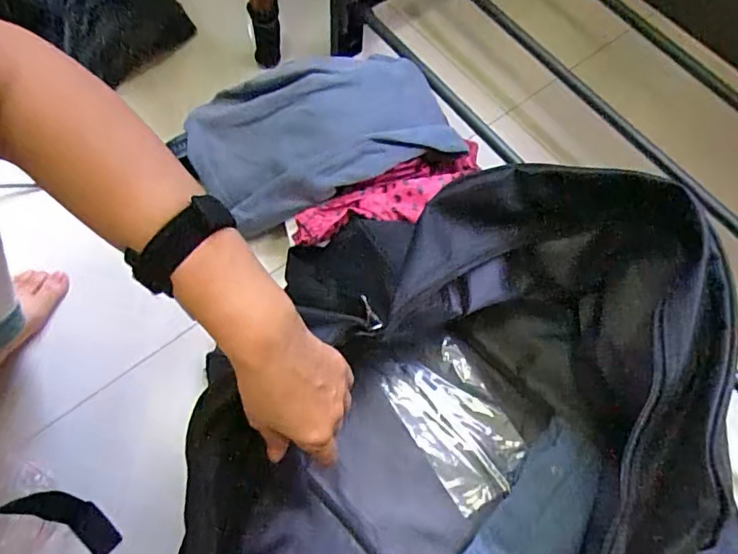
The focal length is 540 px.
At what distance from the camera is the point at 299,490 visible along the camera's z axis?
1.720 feet

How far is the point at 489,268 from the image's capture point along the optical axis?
0.51 metres

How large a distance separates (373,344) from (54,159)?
387 millimetres

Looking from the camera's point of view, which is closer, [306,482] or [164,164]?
[164,164]

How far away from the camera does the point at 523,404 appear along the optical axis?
0.58m

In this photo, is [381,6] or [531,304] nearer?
[531,304]

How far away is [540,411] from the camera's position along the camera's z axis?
576 millimetres

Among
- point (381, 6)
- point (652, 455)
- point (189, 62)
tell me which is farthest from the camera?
point (189, 62)

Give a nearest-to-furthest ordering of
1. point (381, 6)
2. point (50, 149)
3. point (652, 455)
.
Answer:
point (50, 149) < point (652, 455) < point (381, 6)

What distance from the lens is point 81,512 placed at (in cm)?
52.9

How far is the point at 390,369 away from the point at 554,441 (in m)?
0.18

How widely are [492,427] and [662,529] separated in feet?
0.68

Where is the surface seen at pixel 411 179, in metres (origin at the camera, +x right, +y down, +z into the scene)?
(0.050, -0.115, 0.636)

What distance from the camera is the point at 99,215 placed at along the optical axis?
1.035 feet

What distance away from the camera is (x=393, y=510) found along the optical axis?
0.56 metres

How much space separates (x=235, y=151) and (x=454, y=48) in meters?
0.36

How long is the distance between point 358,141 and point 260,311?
13.02 inches

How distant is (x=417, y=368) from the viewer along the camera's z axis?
60.3 cm

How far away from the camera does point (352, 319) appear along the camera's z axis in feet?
1.93

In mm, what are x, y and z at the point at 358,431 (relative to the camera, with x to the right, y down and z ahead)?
(-11, 168, 583)

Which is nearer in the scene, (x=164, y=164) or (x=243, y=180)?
(x=164, y=164)

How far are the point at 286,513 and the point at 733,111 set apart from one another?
2.314 feet

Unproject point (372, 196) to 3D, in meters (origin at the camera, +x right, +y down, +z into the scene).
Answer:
(0.005, -0.094, 0.627)
